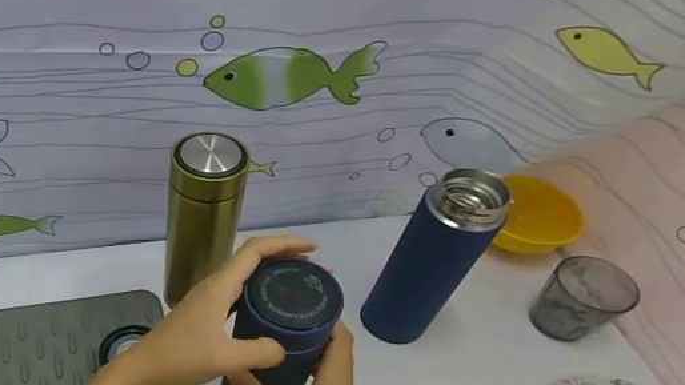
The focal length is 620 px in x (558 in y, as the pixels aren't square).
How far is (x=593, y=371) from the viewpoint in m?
0.693

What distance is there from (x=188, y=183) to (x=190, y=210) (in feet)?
0.117

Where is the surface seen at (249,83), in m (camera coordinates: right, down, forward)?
(-0.081, -0.105, 0.557)

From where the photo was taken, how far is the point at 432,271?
594 mm

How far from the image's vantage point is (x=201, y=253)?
54.0 centimetres

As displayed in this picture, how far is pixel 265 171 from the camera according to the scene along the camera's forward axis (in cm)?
65.5

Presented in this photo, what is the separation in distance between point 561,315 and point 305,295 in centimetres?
39.5

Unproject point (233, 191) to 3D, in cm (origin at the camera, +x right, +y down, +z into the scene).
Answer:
(-8.6, -0.1, 50.2)

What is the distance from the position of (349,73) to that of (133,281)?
30.7cm

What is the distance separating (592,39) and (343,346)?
1.226 feet

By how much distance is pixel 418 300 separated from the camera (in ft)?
2.024

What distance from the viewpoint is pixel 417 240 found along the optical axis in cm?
57.9

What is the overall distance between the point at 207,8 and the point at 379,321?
36.6 centimetres

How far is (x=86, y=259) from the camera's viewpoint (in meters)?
0.628

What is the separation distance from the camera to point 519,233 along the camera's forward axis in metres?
0.803

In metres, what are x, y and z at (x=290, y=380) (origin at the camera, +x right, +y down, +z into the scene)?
(-0.033, 0.142, 0.422)

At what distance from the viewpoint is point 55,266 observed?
0.617 meters
